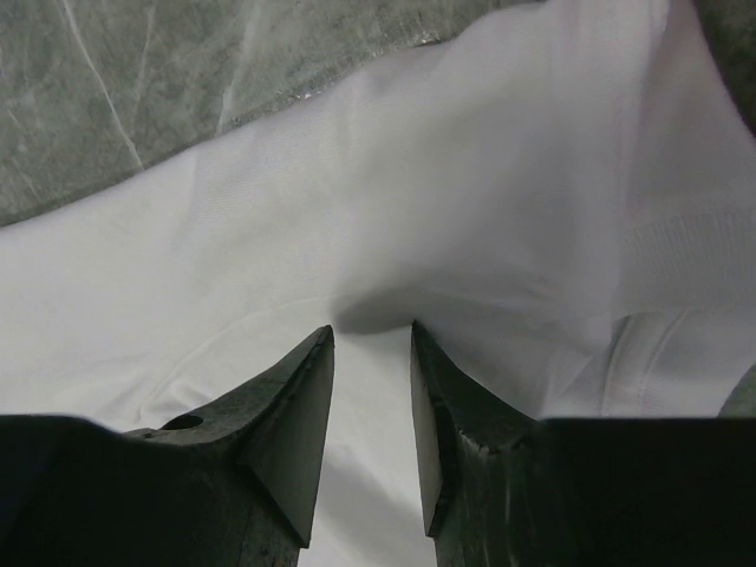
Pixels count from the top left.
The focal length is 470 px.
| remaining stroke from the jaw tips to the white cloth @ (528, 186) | 0.5cm |
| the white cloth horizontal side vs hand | right |
